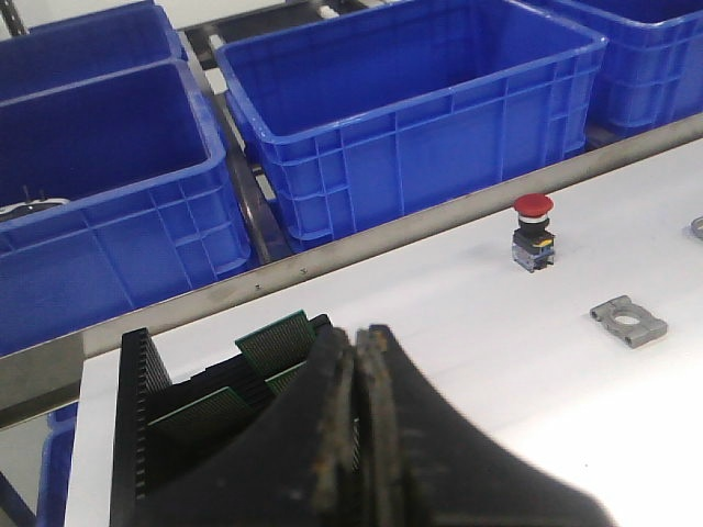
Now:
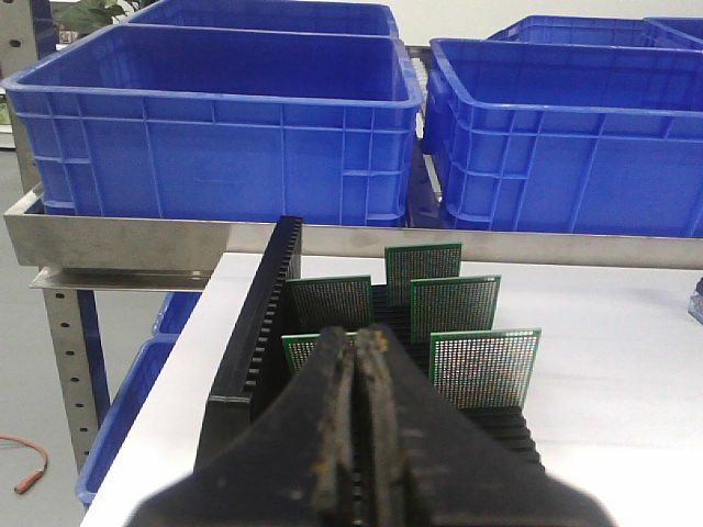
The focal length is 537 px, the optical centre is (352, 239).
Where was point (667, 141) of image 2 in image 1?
[454, 114]
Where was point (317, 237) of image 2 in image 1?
[175, 308]
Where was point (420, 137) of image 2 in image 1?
[243, 146]
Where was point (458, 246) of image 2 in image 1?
[301, 313]
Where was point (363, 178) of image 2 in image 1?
[196, 242]
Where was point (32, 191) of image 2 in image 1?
out of view
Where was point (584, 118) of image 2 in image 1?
[378, 120]
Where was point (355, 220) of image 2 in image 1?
[205, 276]
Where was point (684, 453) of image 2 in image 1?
[534, 419]
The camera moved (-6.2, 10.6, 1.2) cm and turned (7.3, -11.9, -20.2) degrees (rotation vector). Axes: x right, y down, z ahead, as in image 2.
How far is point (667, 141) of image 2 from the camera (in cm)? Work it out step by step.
In image 1: (454, 114)
Lens distortion: small
Corrected for the turn = (454, 114) rotated by (-7.3, 11.9, 20.2) degrees = (599, 242)
Disparity in y = 242 - 141 = 101 px
Pixels from centre = 242 - 239 = 3 px
Depth = (focal length * move down - pixels from centre * move ahead) / disparity = (537 * 10.6 - 3 * 1.2) / 101 = (5692.2 - 3.6) / 101 = 5688.6 / 101 = 56.3 cm
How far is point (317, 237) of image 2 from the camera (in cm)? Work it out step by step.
In image 1: (175, 308)
Lens distortion: small
Corrected for the turn = (175, 308) rotated by (-7.3, 11.9, 20.2) degrees = (264, 328)
Disparity in y = 328 - 237 = 91 px
Pixels from centre = 328 - 239 = 89 px
Depth = (focal length * move down - pixels from centre * move ahead) / disparity = (537 * 10.6 - 89 * 1.2) / 91 = (5692.2 - 106.8) / 91 = 5585.4 / 91 = 61.4 cm
